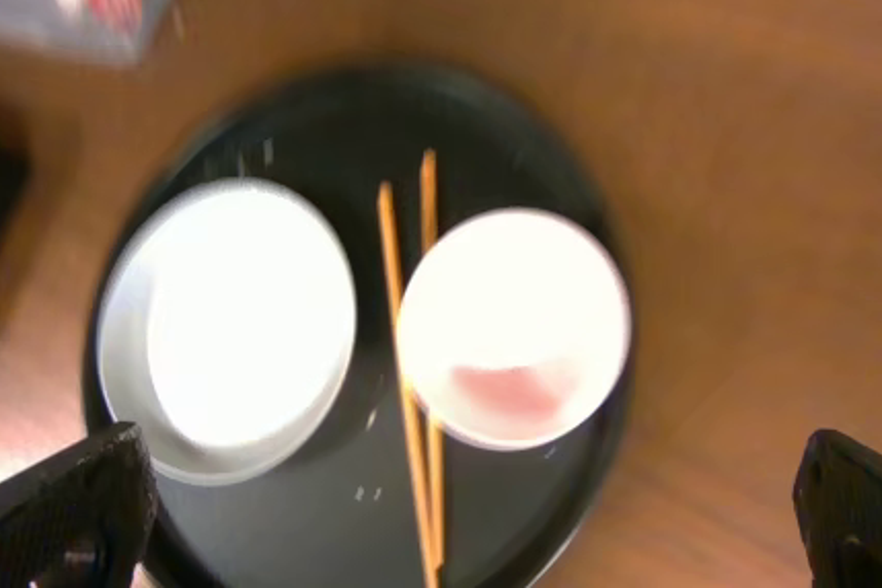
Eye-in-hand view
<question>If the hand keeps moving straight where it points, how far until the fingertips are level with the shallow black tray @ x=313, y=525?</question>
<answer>Approx. 8.3 inches.</answer>
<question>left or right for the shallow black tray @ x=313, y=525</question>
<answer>For the shallow black tray @ x=313, y=525, it's left.</answer>
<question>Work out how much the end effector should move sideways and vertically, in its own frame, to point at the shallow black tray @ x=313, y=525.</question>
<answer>Move the gripper 3.6 inches left and 10.2 inches down.</answer>
